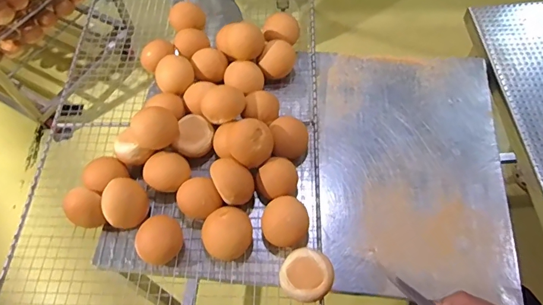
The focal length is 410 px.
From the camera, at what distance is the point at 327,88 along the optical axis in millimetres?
844

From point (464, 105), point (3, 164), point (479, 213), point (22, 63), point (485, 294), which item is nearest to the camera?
point (485, 294)

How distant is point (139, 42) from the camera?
1.823 meters

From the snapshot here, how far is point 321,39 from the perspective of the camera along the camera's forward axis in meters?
2.223

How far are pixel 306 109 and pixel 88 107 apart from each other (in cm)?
136.3

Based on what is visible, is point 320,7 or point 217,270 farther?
point 320,7

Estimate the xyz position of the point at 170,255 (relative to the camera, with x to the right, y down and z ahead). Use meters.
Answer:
(-0.168, 0.171, 0.683)

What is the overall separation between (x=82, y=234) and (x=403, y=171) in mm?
582

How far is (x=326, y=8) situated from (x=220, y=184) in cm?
179.2

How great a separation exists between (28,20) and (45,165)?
116.4 centimetres

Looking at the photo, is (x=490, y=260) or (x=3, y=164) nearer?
(x=490, y=260)

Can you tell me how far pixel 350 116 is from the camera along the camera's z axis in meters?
0.812

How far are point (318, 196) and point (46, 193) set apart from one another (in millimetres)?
494

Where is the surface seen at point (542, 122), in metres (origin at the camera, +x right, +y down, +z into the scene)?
(0.510, -0.056, 0.776)

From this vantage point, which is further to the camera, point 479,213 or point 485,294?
point 479,213

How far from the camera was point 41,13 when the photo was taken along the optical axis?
1.695m

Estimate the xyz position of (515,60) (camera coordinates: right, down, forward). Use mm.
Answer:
(506, -192, 856)

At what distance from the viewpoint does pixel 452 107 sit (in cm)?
80.7

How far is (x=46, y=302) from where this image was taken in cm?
66.8

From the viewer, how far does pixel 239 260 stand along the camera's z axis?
68.5 cm

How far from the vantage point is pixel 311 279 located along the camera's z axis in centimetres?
60.0

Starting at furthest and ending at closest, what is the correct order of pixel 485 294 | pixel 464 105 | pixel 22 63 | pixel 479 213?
pixel 22 63 > pixel 464 105 > pixel 479 213 > pixel 485 294

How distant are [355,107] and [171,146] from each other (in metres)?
0.364
